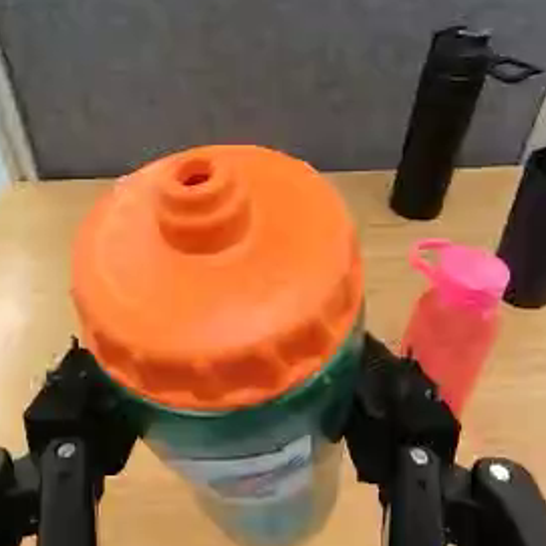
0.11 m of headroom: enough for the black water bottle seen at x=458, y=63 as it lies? No
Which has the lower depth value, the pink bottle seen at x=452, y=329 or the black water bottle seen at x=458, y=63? pink bottle
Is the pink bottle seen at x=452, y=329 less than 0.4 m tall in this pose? Yes
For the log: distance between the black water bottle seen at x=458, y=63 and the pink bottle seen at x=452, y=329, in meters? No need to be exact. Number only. 0.34
